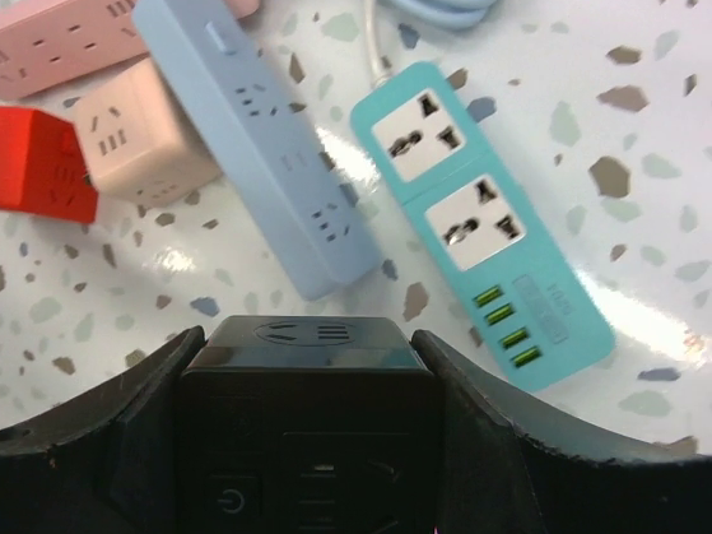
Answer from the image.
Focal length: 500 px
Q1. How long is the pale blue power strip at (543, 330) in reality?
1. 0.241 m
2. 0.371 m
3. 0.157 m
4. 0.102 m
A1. 3

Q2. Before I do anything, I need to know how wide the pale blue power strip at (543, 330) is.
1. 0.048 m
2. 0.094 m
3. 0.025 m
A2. 1

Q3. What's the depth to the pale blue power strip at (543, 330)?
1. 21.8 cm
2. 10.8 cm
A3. 1

